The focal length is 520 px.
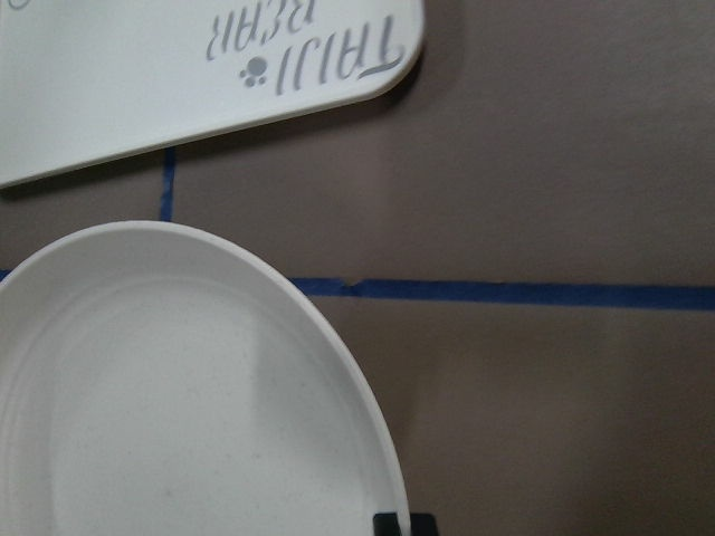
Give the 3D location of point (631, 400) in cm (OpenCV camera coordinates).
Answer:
(11.3, 5.6, 21.4)

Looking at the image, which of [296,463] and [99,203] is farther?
[99,203]

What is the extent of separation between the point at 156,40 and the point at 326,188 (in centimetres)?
16.8

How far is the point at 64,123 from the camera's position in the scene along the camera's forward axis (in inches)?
14.54

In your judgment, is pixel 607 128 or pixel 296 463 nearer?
pixel 296 463

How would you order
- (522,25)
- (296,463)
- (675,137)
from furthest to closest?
(522,25), (675,137), (296,463)

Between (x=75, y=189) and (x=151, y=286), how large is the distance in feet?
0.689

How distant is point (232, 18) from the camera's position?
0.315 meters

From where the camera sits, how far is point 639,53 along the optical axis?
0.744 ft

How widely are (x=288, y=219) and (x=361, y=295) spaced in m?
0.062

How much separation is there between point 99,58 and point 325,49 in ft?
0.604

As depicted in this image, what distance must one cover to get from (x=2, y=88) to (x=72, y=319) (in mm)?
301

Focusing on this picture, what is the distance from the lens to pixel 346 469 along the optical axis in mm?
182

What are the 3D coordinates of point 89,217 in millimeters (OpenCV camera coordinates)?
(-184, -34, 354)

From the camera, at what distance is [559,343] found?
0.228 meters

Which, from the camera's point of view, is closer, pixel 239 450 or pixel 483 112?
pixel 239 450

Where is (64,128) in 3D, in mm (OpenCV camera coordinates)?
(-211, -98, 369)

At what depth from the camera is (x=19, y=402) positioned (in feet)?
0.726

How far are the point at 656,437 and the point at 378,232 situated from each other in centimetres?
15.3

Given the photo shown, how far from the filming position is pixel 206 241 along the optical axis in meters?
0.186

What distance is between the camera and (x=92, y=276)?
20.1cm

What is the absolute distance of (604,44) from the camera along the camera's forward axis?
233 mm

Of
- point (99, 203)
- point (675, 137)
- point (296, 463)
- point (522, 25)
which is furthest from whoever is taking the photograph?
point (99, 203)
